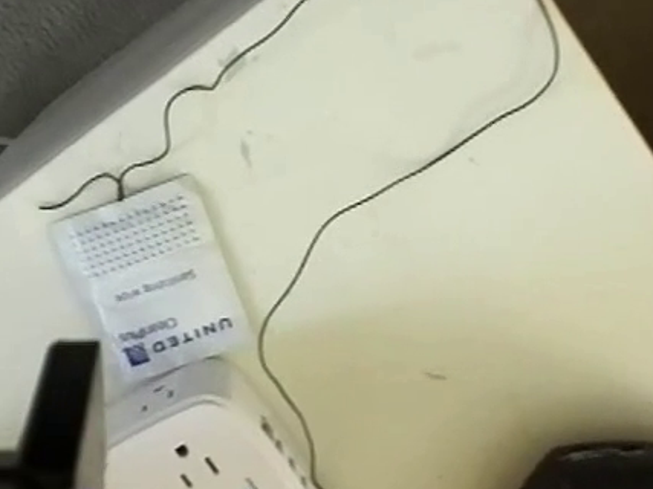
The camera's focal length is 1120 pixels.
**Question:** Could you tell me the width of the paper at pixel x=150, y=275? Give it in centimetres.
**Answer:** The paper at pixel x=150, y=275: about 6.2 cm.

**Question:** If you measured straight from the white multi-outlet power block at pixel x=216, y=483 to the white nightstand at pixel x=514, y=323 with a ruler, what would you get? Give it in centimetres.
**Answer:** approx 14.5 cm

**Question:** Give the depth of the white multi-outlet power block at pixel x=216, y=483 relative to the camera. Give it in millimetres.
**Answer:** About 465 mm from the camera.

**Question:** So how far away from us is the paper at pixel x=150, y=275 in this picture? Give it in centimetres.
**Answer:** Looks like 47.6 cm.

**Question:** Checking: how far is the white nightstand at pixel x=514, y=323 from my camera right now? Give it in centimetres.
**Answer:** 48.2 cm or so.

